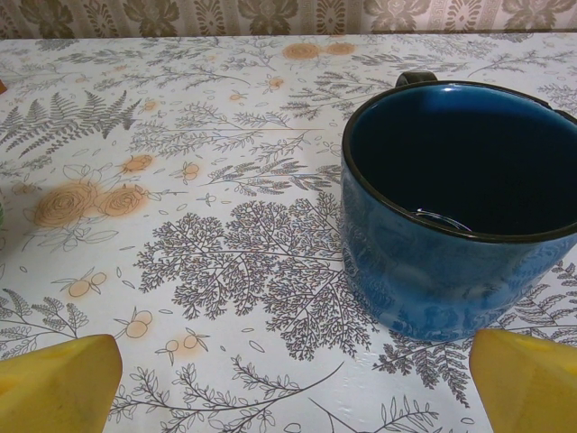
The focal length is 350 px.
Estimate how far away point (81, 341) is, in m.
0.09
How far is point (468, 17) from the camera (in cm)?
37.7
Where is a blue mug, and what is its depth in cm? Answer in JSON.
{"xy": [460, 203], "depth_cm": 18.5}
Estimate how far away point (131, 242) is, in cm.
21.8
